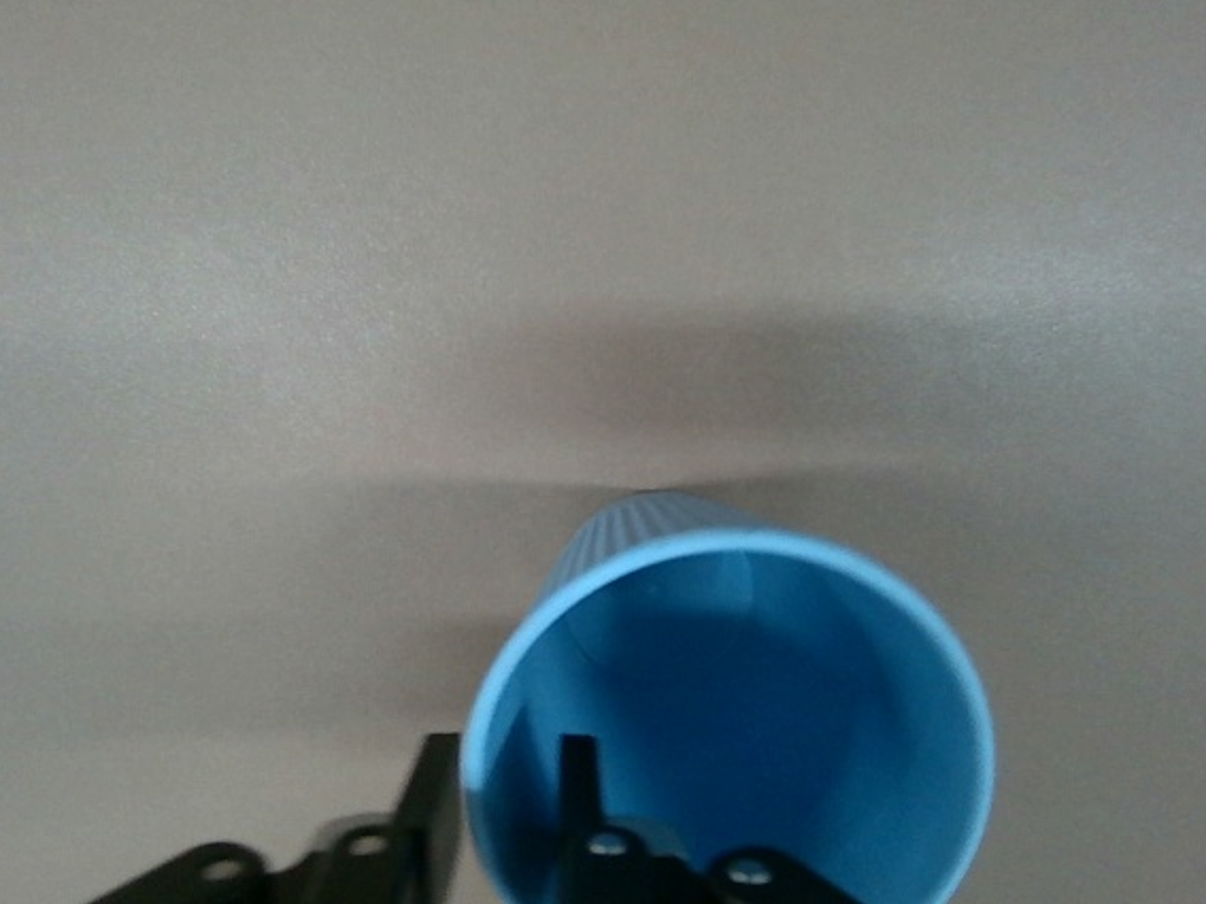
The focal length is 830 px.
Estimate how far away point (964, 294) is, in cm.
20.7
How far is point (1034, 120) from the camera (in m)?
0.198
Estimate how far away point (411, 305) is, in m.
0.207
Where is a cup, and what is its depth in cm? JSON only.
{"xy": [771, 692], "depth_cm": 19.2}
